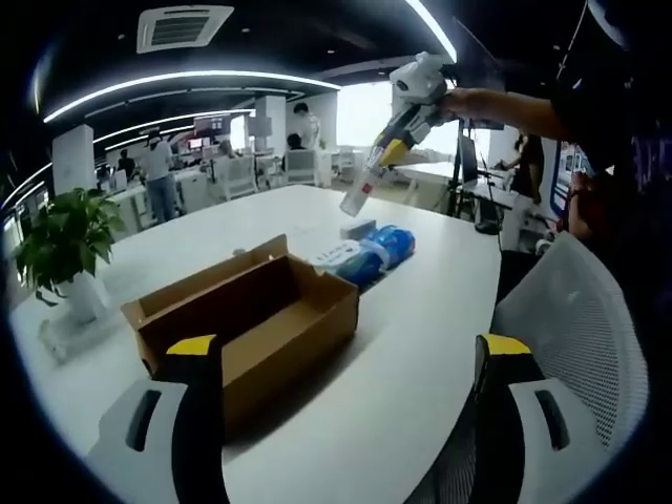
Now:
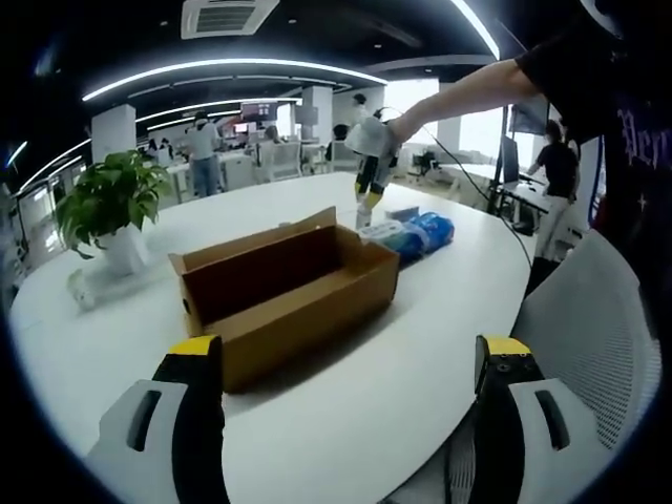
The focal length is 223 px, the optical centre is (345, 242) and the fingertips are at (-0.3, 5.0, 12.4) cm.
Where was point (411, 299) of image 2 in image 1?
[376, 325]
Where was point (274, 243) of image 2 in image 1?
[230, 280]
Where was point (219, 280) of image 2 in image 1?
[177, 330]
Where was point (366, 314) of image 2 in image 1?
[331, 349]
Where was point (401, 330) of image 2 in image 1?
[370, 360]
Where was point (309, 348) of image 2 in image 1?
[277, 393]
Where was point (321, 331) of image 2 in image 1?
[286, 376]
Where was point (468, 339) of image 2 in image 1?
[442, 359]
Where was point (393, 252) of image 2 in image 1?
[350, 284]
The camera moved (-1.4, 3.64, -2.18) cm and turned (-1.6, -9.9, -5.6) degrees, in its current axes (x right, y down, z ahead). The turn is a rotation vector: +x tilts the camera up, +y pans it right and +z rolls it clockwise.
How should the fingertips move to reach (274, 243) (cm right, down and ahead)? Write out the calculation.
In image 1: (230, 280)
Lens distortion: too large to triangulate
Estimated depth ≈ 34.6 cm
Right of the camera ≈ -11.3 cm
Down from the camera ≈ 0.0 cm
Offset = (right, down, depth) - fingertips = (-11.3, 0.0, 34.6) - (-0.3, 5.0, 12.4) = (-11.0, -5.0, 22.2) cm
Between the fingers? no
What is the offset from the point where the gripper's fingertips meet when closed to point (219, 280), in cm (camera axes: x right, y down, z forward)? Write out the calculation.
In image 1: (177, 330)
Lens distortion: too large to triangulate
Estimated depth ≈ 29.8 cm
Right of the camera ≈ -19.1 cm
Down from the camera ≈ 5.8 cm
Offset = (right, down, depth) - fingertips = (-19.1, 5.8, 29.8) - (-0.3, 5.0, 12.4) = (-18.8, 0.8, 17.4) cm
Between the fingers? no
